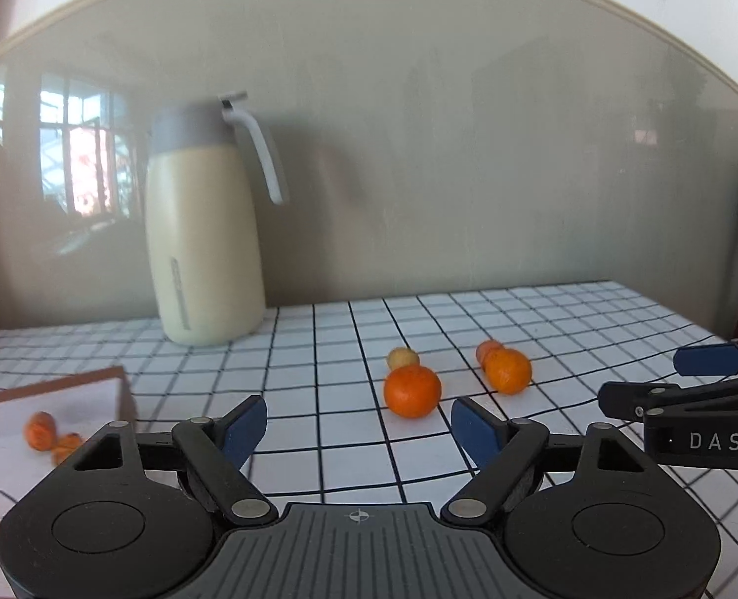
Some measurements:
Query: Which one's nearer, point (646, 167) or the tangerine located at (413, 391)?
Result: Should be the tangerine located at (413, 391).
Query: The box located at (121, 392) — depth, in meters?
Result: Its depth is about 0.221 m.
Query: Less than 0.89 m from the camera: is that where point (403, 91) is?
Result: Yes
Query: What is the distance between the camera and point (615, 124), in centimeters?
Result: Close to 49.9 cm.
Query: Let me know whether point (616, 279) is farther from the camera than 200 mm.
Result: Yes
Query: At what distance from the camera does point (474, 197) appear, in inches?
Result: Roughly 20.2 in.
